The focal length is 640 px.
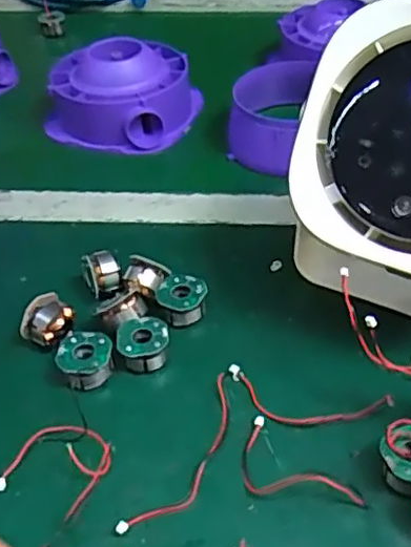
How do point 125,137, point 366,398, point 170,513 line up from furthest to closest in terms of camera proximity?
point 125,137
point 366,398
point 170,513

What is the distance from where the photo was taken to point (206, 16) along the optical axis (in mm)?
820

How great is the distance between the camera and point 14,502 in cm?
34.8

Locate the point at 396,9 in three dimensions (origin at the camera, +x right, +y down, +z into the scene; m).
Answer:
(0.104, -0.144, 0.341)

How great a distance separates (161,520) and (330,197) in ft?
0.64

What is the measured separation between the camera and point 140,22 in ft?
2.66

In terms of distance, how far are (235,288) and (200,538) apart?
18.4 centimetres

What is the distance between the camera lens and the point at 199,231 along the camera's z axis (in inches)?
19.96

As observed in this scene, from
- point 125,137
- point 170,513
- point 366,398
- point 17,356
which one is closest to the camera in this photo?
point 170,513

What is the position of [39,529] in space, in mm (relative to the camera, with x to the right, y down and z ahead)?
(-82, 128, 333)

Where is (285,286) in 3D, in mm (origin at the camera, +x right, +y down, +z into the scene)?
(57, 9, 456)

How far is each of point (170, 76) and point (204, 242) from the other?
0.20m

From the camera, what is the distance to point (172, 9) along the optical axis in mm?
822

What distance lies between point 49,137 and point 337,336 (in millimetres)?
351

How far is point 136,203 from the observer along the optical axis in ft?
1.74

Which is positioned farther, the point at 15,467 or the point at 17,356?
the point at 17,356

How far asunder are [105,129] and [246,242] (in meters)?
0.19

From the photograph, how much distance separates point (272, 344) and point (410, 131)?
0.16m

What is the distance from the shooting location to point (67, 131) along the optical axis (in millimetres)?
603

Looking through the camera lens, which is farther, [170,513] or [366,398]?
[366,398]

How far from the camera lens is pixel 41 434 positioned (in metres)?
0.37

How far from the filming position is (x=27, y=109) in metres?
0.68

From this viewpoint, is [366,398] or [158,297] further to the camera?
[158,297]
